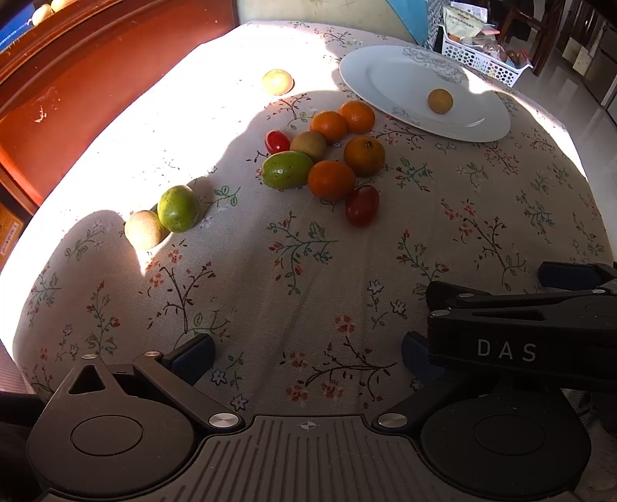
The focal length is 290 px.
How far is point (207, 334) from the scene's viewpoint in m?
0.141

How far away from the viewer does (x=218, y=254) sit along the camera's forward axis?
177mm

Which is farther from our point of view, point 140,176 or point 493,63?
point 493,63

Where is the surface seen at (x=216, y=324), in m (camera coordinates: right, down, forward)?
(-0.053, 0.033, 0.155)

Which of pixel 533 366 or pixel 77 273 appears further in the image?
pixel 77 273

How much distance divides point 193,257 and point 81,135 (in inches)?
9.44

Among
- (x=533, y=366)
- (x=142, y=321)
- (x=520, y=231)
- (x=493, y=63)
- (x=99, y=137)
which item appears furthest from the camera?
(x=493, y=63)

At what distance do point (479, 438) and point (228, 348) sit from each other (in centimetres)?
13.1

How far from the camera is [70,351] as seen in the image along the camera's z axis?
0.140 metres

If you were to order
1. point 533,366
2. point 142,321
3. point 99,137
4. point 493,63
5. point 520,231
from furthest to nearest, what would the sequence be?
point 493,63 → point 99,137 → point 520,231 → point 142,321 → point 533,366

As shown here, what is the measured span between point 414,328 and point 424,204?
93mm

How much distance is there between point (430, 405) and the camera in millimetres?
64

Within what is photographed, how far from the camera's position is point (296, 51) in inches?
12.02

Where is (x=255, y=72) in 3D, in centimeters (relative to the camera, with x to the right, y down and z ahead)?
(-6.5, -23.3, 28.3)

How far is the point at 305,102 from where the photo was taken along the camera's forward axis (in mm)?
251

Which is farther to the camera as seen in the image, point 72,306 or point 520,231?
point 520,231

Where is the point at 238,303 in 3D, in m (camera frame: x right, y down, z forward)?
(-0.041, 0.021, 0.161)

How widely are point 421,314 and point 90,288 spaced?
0.734 ft

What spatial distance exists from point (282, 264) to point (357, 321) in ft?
0.182

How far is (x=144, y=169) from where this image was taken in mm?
214

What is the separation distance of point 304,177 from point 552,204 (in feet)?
0.807

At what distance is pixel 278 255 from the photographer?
17.6cm

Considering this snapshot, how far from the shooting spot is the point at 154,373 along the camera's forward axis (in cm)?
7.8
